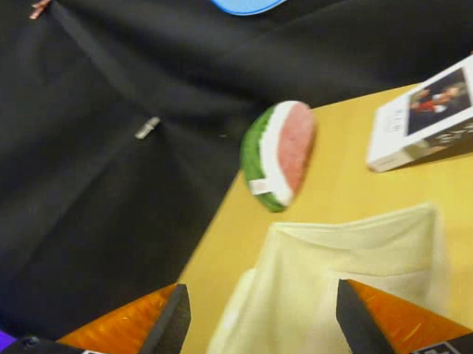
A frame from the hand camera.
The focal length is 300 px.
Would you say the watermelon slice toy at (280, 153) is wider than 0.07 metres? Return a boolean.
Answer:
true
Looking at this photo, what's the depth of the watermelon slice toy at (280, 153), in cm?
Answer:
58.1 centimetres
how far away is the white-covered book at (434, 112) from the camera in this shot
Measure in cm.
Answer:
43.4 centimetres
